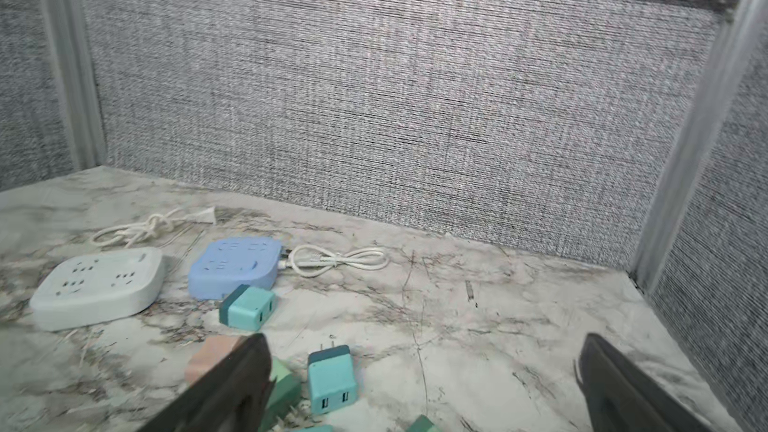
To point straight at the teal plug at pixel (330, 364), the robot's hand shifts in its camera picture down.
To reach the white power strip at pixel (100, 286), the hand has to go left.
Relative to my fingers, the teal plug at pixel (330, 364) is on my left.
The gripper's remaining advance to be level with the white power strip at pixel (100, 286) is 19.6 centimeters.
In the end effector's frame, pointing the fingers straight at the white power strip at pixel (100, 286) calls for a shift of 35.5 centimeters to the left and 17.1 centimeters down.
